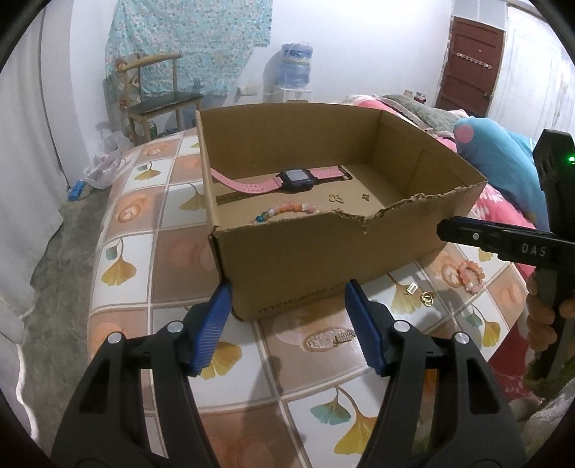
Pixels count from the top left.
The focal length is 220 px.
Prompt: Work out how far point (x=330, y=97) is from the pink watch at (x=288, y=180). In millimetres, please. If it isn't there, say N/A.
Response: 2182

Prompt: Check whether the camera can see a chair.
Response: Yes

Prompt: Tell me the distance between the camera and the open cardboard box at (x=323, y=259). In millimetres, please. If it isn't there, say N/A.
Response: 143

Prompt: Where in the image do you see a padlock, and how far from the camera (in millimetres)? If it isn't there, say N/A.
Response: N/A

